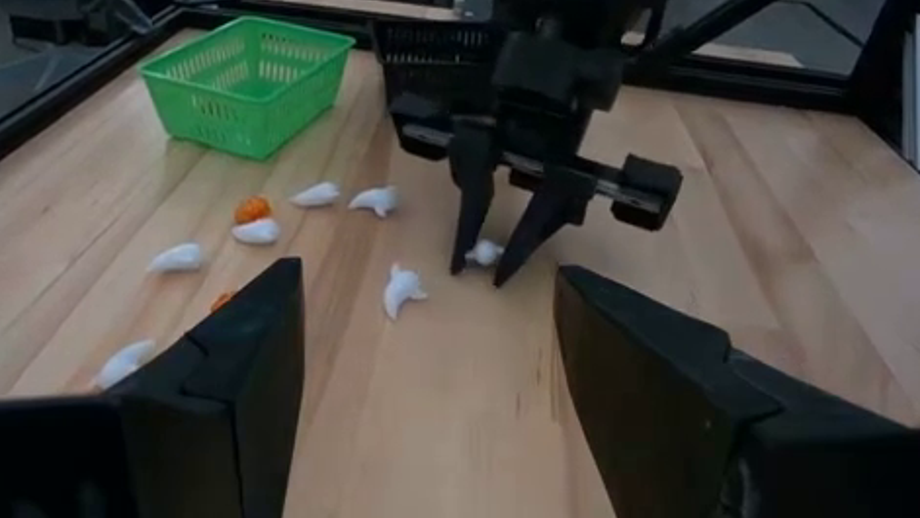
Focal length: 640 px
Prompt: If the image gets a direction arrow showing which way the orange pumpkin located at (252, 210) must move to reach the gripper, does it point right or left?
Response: right

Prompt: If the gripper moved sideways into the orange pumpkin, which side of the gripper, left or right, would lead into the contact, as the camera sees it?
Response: left

